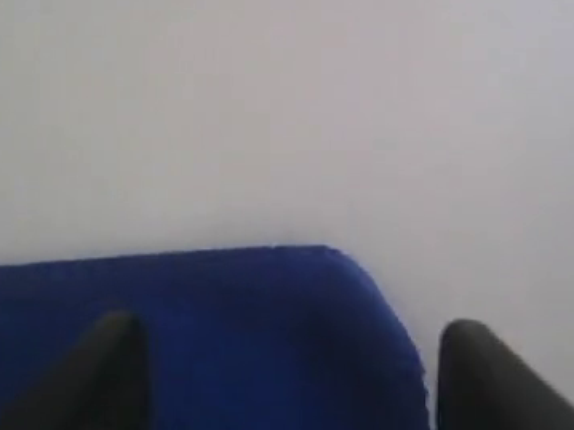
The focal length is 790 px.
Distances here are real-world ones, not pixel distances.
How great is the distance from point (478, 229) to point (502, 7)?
0.070 meters

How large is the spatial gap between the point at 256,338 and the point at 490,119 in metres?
0.091

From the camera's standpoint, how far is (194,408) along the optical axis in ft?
0.588

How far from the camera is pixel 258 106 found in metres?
0.212

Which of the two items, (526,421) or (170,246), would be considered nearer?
(526,421)

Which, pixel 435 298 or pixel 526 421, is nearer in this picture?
pixel 526 421

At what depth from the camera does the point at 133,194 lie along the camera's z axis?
0.201 m

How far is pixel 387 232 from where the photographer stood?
20.5 cm

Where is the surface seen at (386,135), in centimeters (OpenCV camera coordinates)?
(2.7, -2.2, 21.3)

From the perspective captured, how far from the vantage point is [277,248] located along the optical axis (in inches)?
7.62

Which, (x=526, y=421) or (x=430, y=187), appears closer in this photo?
(x=526, y=421)

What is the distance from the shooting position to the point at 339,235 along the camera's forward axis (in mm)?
203

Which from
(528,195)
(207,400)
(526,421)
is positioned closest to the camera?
(526,421)

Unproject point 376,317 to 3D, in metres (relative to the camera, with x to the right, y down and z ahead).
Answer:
(0.021, 0.024, 0.190)

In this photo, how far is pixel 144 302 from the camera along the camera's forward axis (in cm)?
18.5

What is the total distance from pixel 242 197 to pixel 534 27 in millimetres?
101

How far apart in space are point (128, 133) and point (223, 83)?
0.029 meters

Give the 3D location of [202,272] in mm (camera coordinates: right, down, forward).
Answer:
(-20, 14, 189)

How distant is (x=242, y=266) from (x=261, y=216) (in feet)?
0.059

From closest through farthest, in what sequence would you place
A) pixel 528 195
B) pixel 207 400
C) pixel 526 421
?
pixel 526 421 < pixel 207 400 < pixel 528 195

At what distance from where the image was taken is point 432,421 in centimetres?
18.6

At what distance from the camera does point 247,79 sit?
21.5cm

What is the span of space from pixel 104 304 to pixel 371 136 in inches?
3.25
